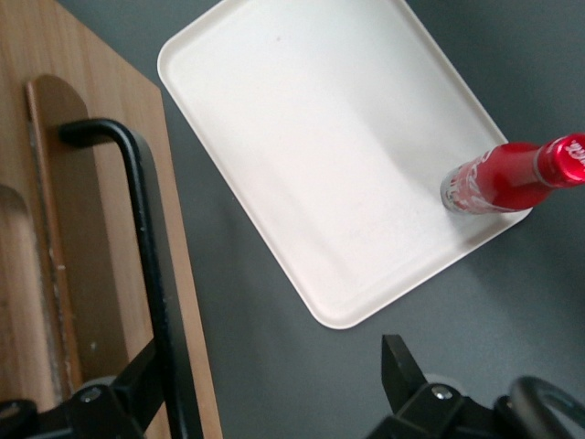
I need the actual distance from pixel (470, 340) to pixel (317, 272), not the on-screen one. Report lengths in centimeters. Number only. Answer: 17.9
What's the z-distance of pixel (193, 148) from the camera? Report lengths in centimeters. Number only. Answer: 41.2
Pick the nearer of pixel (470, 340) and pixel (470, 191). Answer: pixel (470, 191)
